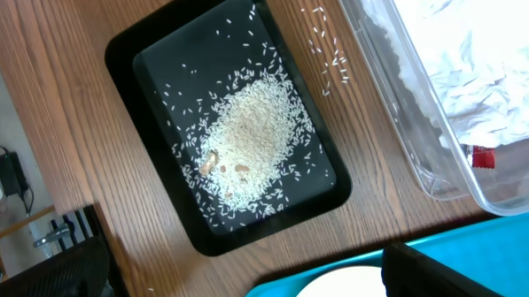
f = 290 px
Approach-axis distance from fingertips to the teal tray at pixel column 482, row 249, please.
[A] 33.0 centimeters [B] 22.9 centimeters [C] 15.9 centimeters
[C]

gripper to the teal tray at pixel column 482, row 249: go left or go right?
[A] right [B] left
[A]

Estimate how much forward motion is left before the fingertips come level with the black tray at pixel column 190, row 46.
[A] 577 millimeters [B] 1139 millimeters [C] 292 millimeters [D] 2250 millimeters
[C]

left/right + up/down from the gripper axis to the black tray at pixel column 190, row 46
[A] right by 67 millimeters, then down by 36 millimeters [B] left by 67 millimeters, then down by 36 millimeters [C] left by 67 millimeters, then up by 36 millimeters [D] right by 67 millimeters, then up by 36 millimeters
[C]

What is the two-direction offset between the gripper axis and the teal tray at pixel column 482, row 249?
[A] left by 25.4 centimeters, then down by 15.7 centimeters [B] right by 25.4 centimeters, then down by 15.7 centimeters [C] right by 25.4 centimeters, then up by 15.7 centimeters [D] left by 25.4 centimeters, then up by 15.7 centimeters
[B]

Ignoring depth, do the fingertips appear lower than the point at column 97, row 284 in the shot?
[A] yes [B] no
[B]

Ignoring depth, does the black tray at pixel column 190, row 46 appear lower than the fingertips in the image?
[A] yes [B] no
[B]

